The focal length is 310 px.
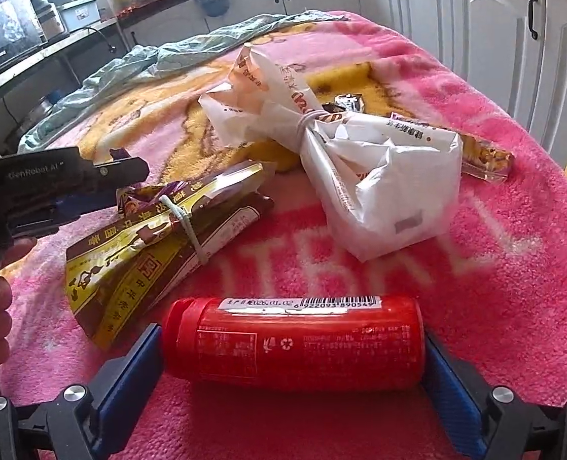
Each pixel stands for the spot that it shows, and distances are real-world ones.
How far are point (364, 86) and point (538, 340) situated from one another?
0.253 meters

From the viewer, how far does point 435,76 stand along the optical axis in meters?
0.255

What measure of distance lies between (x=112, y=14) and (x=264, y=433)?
6.984 feet

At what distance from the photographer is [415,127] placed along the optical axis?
13.4 centimetres

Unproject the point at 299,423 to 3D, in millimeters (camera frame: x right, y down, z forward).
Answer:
(6, 71, 98)

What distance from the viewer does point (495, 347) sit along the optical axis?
0.095 m

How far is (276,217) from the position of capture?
17.3cm

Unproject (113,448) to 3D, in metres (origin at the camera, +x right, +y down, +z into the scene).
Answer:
(-0.047, 0.059, 0.059)

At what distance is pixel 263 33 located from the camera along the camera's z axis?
1.717ft

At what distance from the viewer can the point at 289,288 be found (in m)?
0.141

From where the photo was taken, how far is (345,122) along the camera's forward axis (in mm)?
155

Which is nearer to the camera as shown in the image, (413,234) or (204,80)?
(413,234)

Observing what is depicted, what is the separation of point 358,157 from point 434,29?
3.848 ft

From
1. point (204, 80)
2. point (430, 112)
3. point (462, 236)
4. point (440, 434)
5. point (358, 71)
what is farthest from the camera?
point (204, 80)

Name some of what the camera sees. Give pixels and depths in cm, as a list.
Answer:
- white plastic bag (368, 170): 12.9 cm
- yellow-and-brown packet (160, 251): 14.3 cm
- red bottle (292, 342): 9.4 cm
- small snack bar wrapper (479, 155): 16.0 cm

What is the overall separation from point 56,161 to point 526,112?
3.193 ft

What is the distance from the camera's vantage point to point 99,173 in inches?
6.38

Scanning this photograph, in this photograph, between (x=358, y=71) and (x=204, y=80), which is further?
(x=204, y=80)
